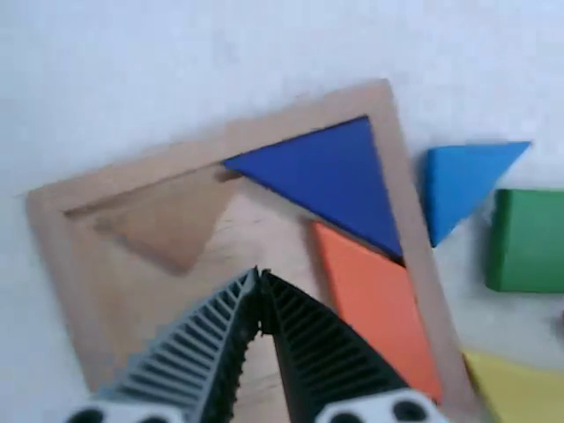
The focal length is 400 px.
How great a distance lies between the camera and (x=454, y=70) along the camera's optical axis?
5.43 inches

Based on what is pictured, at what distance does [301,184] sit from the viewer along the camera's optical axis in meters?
0.13

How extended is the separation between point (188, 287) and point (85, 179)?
4.8 centimetres

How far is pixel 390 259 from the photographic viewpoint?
0.14 meters

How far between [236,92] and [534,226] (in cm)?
11.0

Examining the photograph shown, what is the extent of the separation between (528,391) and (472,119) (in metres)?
0.10

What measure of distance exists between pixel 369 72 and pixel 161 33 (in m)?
0.07

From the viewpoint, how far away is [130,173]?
126mm

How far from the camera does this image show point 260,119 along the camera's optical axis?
12.7cm

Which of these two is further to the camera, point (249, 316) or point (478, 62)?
point (478, 62)

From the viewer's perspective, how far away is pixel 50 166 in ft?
0.44

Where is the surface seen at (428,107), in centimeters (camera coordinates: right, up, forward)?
(5.1, 3.6, 13.8)

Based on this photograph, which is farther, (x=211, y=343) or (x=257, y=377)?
(x=257, y=377)

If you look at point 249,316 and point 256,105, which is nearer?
point 249,316

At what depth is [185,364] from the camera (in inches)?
3.41

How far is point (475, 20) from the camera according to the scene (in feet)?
0.45

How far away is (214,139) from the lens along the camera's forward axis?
0.415 feet

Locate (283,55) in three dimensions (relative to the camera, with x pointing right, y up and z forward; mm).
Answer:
(1, 53, 135)

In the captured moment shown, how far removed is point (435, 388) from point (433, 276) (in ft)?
0.13

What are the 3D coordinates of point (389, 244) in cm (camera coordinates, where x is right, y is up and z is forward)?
(3.5, -1.1, 13.1)
